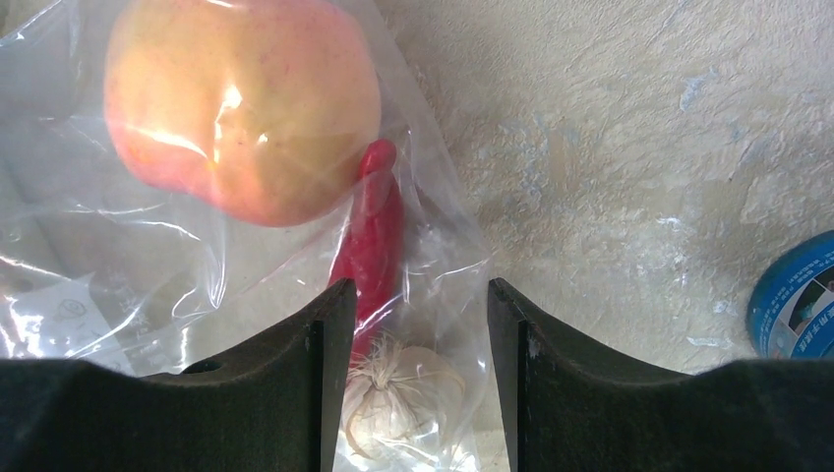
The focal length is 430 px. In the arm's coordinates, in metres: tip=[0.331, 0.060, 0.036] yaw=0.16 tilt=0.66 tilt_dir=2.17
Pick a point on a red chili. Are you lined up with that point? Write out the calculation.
Red chili: at (369, 256)
Spot straight below the gripper: (438, 265)
Gap right in the picture ~ -0.022 m
Gap up in the picture ~ 0.007 m
Picture right, in the arm's axes = (cos(yaw), sin(yaw)) = (cos(0.16), sin(0.16)) = (0.987, 0.159)
Picture up, in the arm's axes = (-sin(yaw), cos(yaw)) = (-0.159, 0.987)
Move = gap right * picture right + gap up * picture up = -0.022 * (0.987, 0.159) + 0.007 * (-0.159, 0.987) = (-0.023, 0.003) m
Target = tip + move = (0.331, 0.060) + (-0.023, 0.003) = (0.308, 0.063) m
Distance to move = sqrt((-0.023)**2 + 0.003**2) = 0.023 m
Lined up (within 0.02 m)? 0.023 >= 0.02, so no
